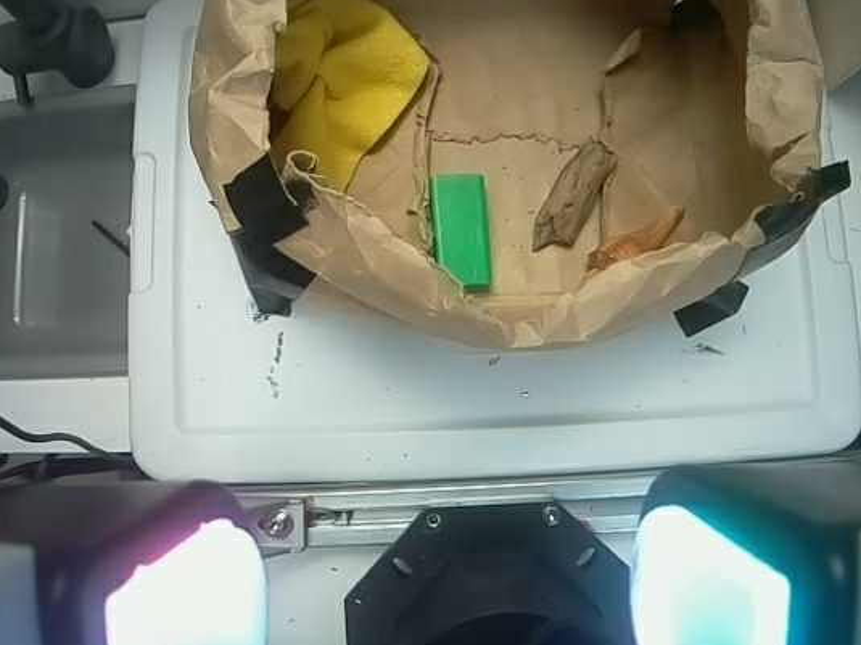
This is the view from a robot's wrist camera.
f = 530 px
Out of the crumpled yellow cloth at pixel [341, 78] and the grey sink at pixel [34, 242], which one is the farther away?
The grey sink lies farther out.
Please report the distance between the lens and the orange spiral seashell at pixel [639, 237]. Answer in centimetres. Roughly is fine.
It's roughly 28 centimetres from the lens.
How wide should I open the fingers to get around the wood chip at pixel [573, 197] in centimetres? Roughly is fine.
I'd put it at 2 centimetres.
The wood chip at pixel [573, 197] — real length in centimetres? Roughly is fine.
6 centimetres or so.
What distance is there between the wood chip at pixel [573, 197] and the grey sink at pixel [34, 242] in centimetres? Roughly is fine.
They're about 37 centimetres apart.
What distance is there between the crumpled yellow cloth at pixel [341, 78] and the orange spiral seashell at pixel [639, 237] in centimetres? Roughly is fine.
That's roughly 18 centimetres.
